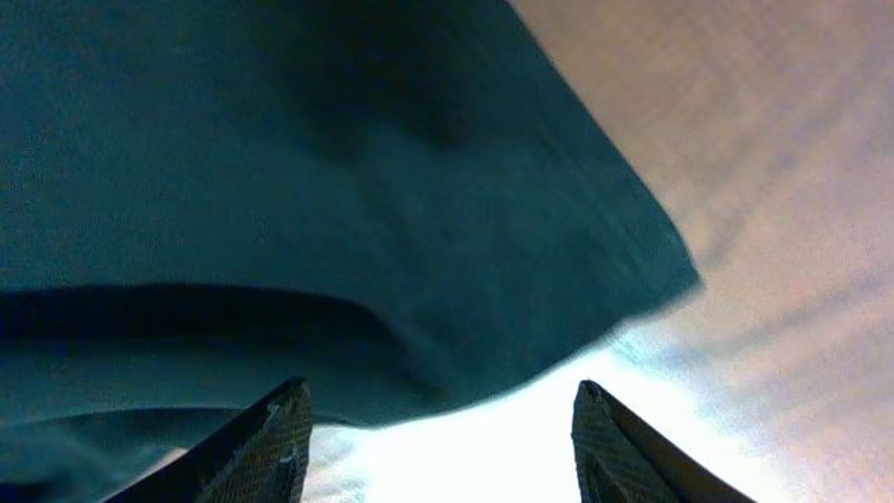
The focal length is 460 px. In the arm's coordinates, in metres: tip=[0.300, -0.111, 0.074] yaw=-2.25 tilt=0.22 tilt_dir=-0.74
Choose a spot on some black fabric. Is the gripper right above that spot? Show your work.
Black fabric: pixel (281, 155)
Where the gripper would land: (440, 292)
Offset right in the picture ≈ -0.059 m
Offset up in the picture ≈ 0.053 m
Picture right, in the arm's axes = (cos(yaw), sin(yaw)) = (cos(-2.25), sin(-2.25)) = (-0.628, -0.778)
Picture up, in the arm's axes = (-sin(yaw), cos(yaw)) = (0.778, -0.628)
Move = offset right × picture right + offset up × picture up = -0.059 × (-0.628, -0.778) + 0.053 × (0.778, -0.628) = (0.078, 0.013) m
Target = tip + move = (0.300, -0.111) + (0.078, 0.013) = (0.378, -0.098) m
Distance to move = √(0.078² + 0.013²) = 0.079 m
Lined up (within 0.02 m)? 0.079 ≥ 0.02, so no
